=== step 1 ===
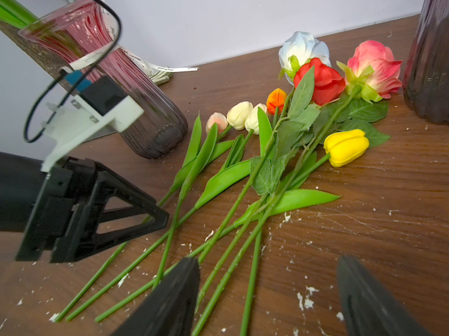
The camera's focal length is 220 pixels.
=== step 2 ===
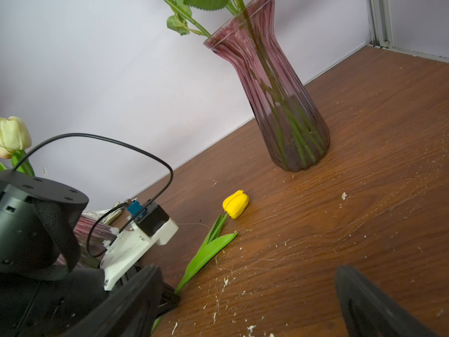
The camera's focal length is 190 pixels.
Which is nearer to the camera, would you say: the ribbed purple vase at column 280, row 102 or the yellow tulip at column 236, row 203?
the ribbed purple vase

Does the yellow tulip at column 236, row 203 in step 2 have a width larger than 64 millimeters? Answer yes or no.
no

